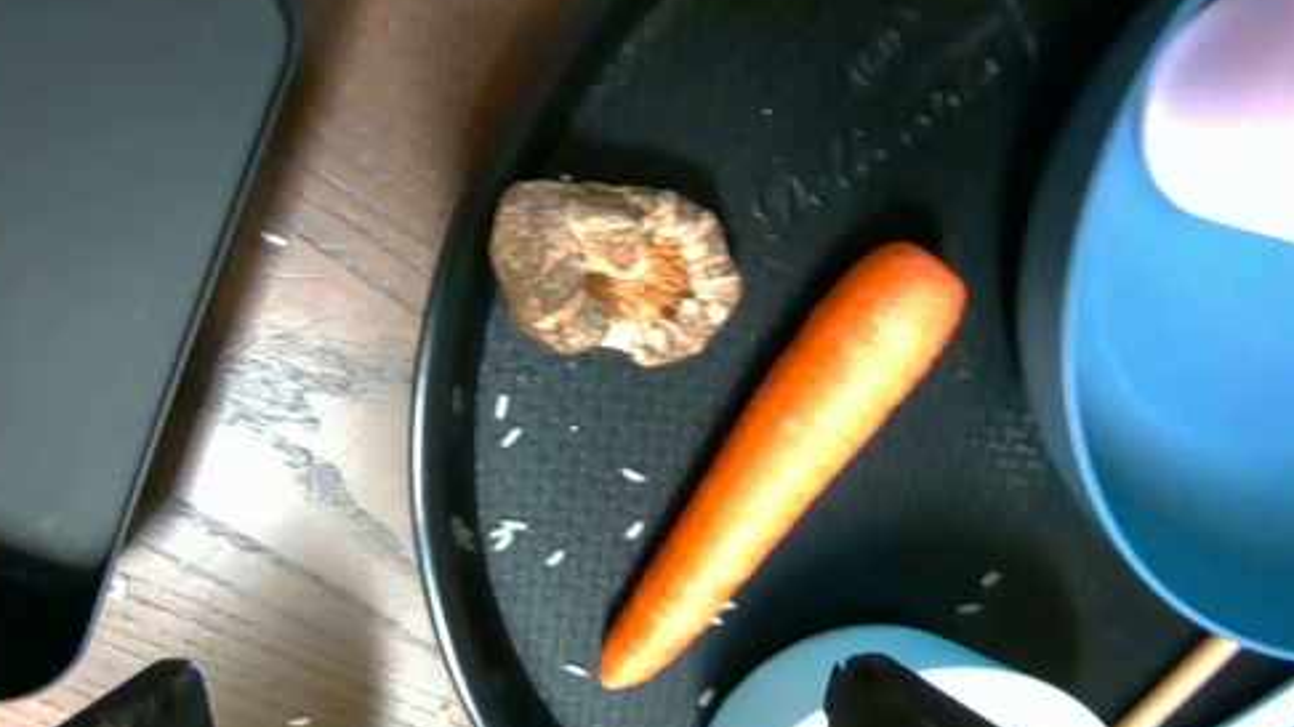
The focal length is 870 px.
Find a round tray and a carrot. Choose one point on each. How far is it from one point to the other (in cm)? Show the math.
Round tray: pixel (816, 70), depth ≈ 21.4 cm
Carrot: pixel (879, 326), depth ≈ 20.2 cm
Difference across the image ≈ 6.5 cm
Depth difference = 21.4 - 20.2 = 1.2 cm
Total distance = √(difference across the image² + depth difference²) = √(6.5² + 1.2²) = 6.6 cm
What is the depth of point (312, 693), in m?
0.251
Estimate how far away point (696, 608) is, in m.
0.227
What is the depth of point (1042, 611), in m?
0.261
